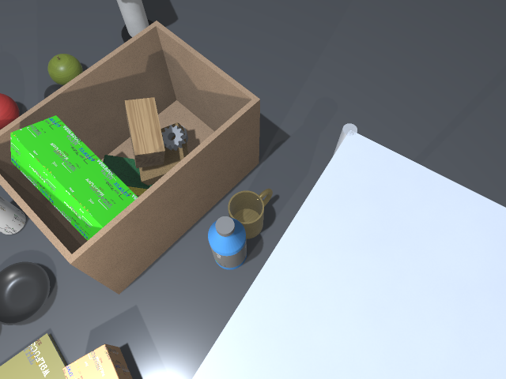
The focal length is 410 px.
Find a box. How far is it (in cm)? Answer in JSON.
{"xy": [69, 175], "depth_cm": 60.0}
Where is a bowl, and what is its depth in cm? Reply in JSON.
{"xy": [22, 292], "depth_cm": 75.2}
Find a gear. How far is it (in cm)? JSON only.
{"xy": [176, 140], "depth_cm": 74.7}
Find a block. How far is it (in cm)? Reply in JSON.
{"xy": [145, 132], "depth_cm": 68.8}
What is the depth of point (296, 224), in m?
0.230
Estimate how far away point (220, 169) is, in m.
0.733
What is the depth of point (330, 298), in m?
0.212
